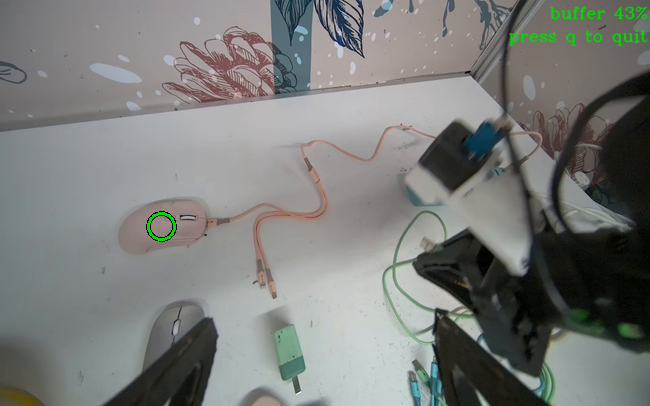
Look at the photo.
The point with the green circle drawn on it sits 0.292 metres from the gripper's fingertips.
